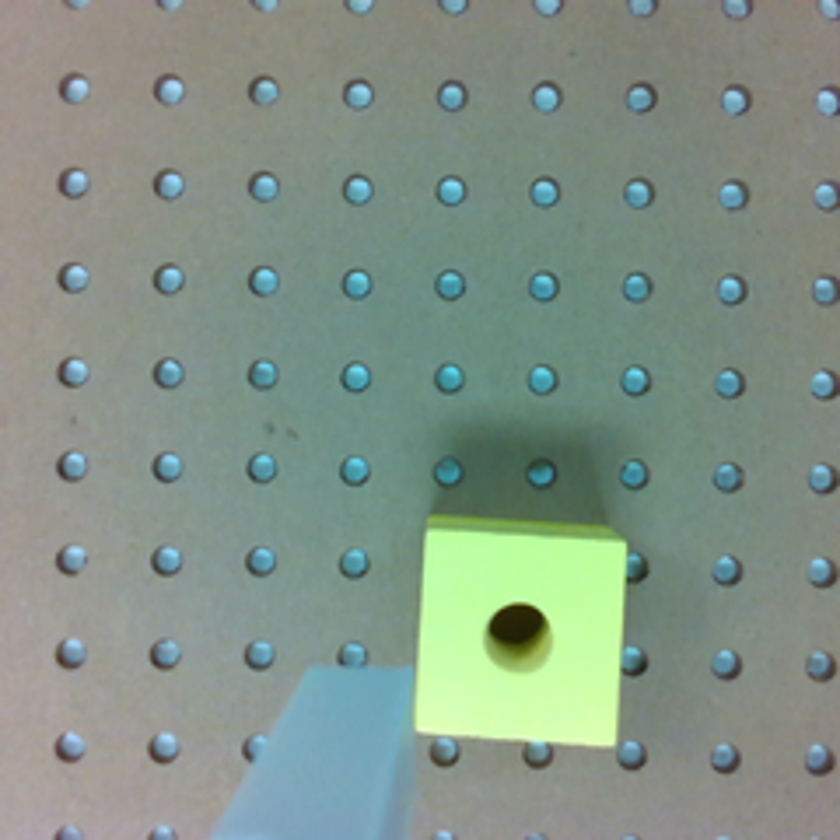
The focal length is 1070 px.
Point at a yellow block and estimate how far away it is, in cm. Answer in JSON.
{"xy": [523, 621], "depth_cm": 28.5}
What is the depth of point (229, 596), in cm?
29.1
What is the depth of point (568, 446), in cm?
28.9
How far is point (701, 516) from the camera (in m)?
0.290
